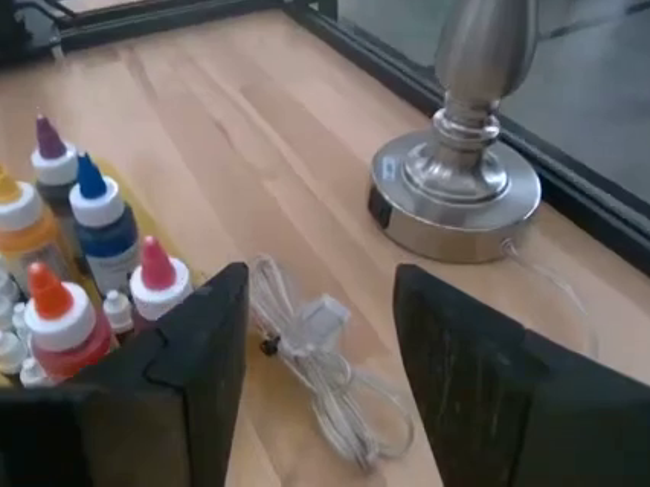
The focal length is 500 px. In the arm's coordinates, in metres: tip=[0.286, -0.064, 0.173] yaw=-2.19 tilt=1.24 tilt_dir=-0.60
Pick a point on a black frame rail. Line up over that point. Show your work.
Black frame rail: at (627, 226)
Spot straight below the gripper: below the picture
Offset right in the picture: about 0.243 m
Offset up in the picture: about 0.207 m
Picture right, in the arm's axes = (cos(yaw), sin(yaw)) = (cos(-2.19), sin(-2.19)) = (-0.580, -0.814)
Picture up, in the arm's axes = (-sin(yaw), cos(yaw)) = (0.814, -0.580)
Move = offset right * picture right + offset up * picture up = 0.243 * (-0.580, -0.814) + 0.207 * (0.814, -0.580) = (0.028, -0.318) m
Goal = tip + move = (0.286, -0.064) + (0.028, -0.318) = (0.314, -0.382) m
Distance to move = sqrt(0.028^2 + (-0.318)^2) = 0.319 m
Lined up to begin with (within 0.02 m)? 0.319 >= 0.02, so no
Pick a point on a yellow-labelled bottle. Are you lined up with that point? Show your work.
Yellow-labelled bottle: at (25, 234)
Spot straight below the gripper: below the picture
Offset right in the picture: about -0.162 m
Offset up in the picture: about 0.135 m
Picture right, in the arm's axes = (cos(yaw), sin(yaw)) = (cos(-2.19), sin(-2.19)) = (-0.580, -0.814)
Picture up, in the arm's axes = (-sin(yaw), cos(yaw)) = (0.814, -0.580)
Move = offset right * picture right + offset up * picture up = -0.162 * (-0.580, -0.814) + 0.135 * (0.814, -0.580) = (0.204, 0.054) m
Goal = tip + move = (0.286, -0.064) + (0.204, 0.054) = (0.490, -0.010) m
Distance to move = sqrt(0.204^2 + 0.054^2) = 0.211 m
Lined up (within 0.02 m)? 0.211 >= 0.02, so no
